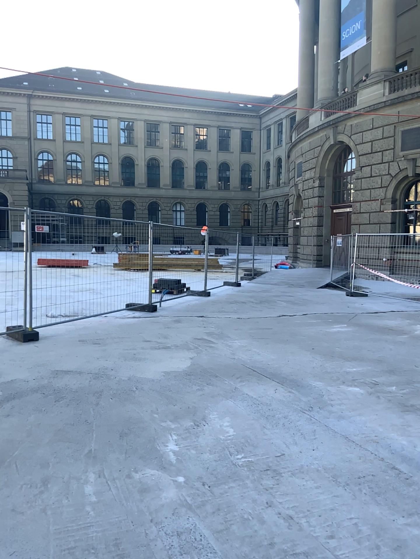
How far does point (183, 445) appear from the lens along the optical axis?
3.54 metres

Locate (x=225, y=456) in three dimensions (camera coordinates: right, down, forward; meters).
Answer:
(0.12, 1.33, 3.38)

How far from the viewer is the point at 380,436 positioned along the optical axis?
379 centimetres

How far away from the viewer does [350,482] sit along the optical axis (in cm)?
306

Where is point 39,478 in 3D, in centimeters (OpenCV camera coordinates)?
(-109, 132, 300)

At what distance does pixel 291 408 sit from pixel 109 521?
223 centimetres

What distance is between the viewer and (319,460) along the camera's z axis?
11.0 ft

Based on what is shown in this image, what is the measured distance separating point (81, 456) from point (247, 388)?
6.74ft

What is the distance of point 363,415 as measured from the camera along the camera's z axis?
425cm

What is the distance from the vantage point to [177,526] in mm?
2551

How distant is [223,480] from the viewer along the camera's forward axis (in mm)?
3047

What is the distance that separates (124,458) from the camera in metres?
3.30

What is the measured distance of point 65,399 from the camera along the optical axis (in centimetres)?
436

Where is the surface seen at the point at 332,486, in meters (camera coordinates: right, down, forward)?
(0.80, 1.38, 3.00)
